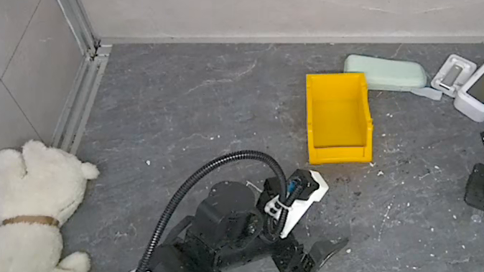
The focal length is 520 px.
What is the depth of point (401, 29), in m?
1.260
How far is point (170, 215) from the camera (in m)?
0.582
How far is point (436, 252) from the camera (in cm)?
91.0
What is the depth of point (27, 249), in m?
0.839
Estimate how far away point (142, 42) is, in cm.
124.7
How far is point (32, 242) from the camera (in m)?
0.846
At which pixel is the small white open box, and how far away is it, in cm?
(449, 79), 114.4 cm
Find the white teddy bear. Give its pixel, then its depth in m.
(37, 185), 0.886 m
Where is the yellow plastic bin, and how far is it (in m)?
(338, 113), 1.137 m
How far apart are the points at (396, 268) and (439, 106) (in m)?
0.372
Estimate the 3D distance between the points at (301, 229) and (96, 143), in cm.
45.4
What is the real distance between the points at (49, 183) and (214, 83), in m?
0.391
